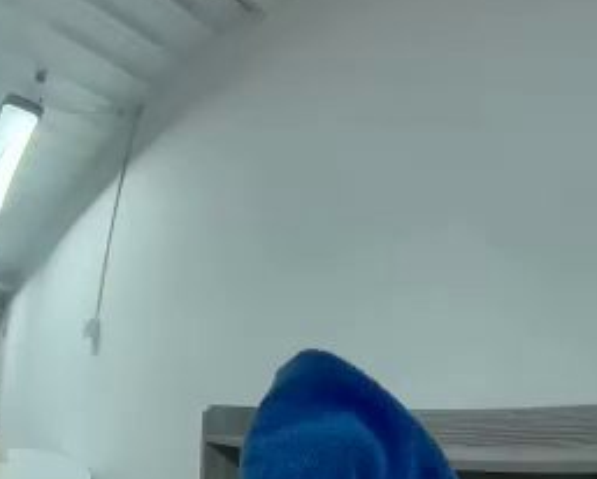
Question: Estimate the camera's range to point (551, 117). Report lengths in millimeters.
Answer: About 519 millimeters from the camera.

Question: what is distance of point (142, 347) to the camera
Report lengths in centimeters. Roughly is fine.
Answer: Its depth is about 107 centimeters.

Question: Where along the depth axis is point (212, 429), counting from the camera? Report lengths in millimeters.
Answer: Estimated at 539 millimeters.

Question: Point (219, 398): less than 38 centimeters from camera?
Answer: No

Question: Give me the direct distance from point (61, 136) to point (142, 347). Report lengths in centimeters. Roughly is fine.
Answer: I'd say 181 centimeters.

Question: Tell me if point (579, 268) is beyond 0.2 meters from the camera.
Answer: Yes

